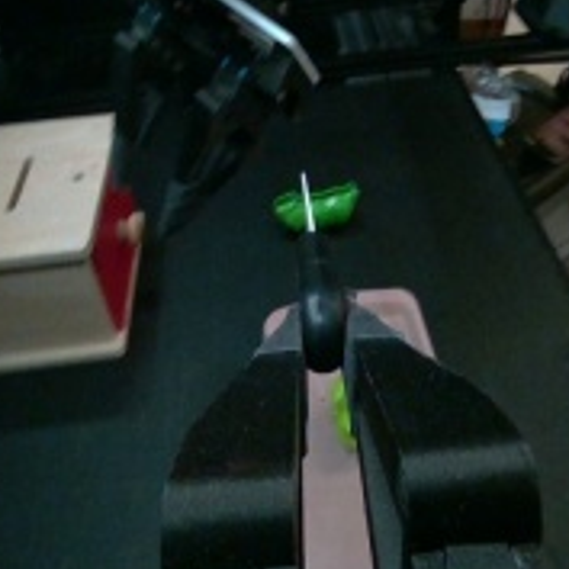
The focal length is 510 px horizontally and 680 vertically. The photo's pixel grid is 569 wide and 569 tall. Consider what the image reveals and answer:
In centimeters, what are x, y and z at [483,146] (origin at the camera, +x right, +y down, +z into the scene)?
(23.4, -12.2, 57.5)

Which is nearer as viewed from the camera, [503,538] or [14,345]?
[503,538]

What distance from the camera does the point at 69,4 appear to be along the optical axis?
2.415ft

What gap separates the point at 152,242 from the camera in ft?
1.772

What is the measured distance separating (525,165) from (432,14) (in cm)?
22.6

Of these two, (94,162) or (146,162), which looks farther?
(146,162)

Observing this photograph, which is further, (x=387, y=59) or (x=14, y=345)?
(x=387, y=59)

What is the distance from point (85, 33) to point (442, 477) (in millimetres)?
809

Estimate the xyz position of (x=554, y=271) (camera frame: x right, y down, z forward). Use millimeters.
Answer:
(260, -9, 471)

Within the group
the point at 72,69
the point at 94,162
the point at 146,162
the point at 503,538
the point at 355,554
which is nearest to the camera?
the point at 503,538

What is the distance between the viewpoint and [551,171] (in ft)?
2.426

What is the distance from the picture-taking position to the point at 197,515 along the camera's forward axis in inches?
2.86

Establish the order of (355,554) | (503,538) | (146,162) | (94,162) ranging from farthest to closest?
(146,162) > (94,162) > (355,554) > (503,538)

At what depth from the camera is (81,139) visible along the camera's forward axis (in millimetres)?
462

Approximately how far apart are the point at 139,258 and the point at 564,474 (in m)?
0.414

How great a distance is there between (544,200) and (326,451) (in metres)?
0.548

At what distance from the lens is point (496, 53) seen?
0.635 metres

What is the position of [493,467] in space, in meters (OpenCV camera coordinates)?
(0.030, 0.020, 0.072)

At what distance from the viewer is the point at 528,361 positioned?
0.427 m

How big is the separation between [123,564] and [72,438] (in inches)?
3.88

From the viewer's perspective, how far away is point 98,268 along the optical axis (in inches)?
16.91

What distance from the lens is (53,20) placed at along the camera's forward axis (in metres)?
0.746

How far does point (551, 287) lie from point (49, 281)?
445mm
